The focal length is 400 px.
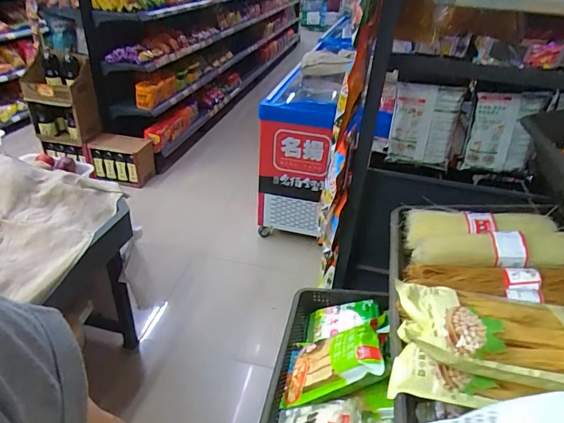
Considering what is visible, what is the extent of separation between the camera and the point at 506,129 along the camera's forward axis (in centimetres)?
91.0

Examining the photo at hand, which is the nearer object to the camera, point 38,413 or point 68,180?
point 38,413

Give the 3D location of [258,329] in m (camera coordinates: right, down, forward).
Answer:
(-0.112, 0.559, 1.911)

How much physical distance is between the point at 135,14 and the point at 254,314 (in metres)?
1.93

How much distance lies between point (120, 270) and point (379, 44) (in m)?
1.15

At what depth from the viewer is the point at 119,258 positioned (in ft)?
4.73

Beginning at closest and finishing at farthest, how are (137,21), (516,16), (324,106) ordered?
(516,16) → (324,106) → (137,21)

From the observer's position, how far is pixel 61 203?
123.1 centimetres

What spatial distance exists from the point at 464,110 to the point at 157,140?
2.32 metres

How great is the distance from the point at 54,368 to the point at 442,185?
2.891 ft

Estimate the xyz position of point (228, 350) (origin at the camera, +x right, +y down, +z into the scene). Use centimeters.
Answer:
(-24.4, 62.9, 182.4)

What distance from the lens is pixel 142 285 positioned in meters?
1.48

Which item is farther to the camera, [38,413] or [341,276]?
[341,276]

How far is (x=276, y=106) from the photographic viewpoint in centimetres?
192.0

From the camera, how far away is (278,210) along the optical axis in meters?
2.23

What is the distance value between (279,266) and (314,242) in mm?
239

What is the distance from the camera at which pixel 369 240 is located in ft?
3.58

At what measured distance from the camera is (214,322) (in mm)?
2007

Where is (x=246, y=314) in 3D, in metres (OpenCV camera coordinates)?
(-0.176, 0.513, 2.011)

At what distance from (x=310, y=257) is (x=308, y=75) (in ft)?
3.72

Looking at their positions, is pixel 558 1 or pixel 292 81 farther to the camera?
pixel 292 81

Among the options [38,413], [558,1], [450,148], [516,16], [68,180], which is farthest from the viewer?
[68,180]

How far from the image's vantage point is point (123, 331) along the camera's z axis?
66.04 inches
